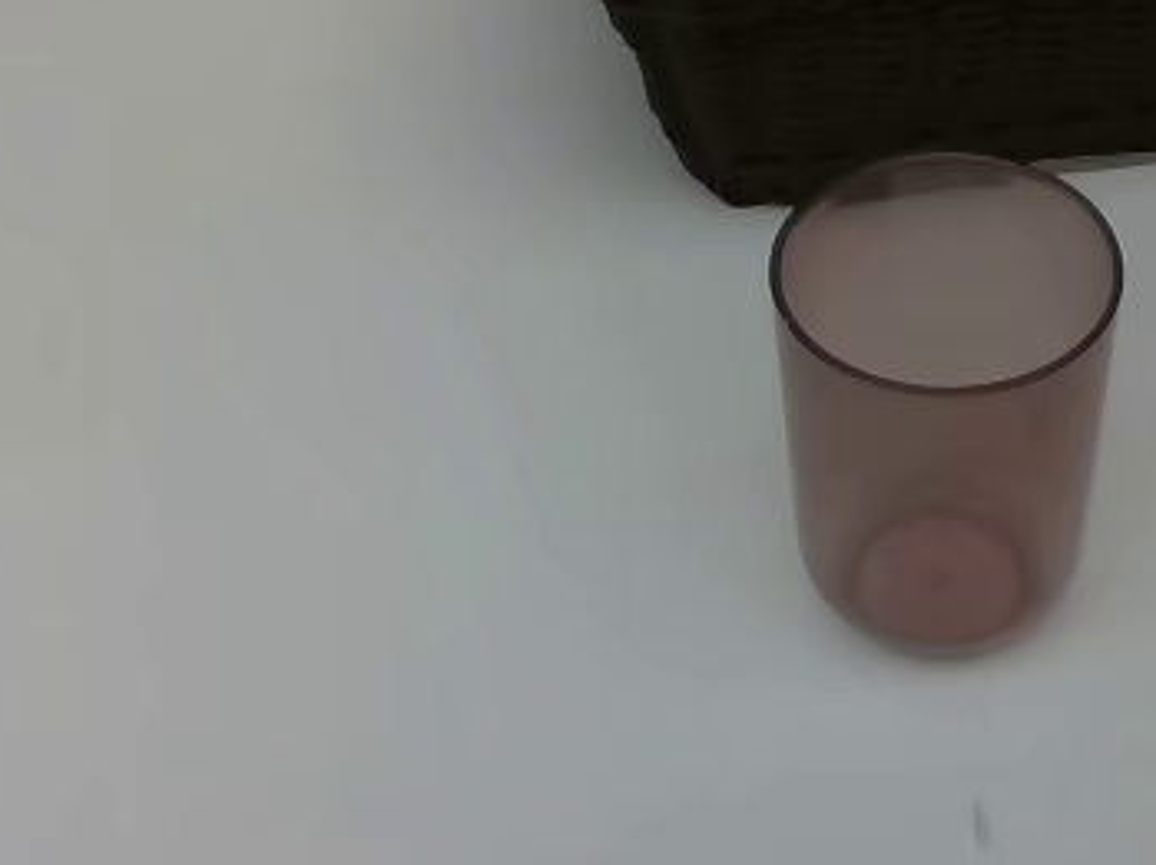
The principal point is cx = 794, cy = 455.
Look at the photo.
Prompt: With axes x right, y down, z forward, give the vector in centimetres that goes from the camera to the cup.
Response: (2.8, -1.0, 37.7)

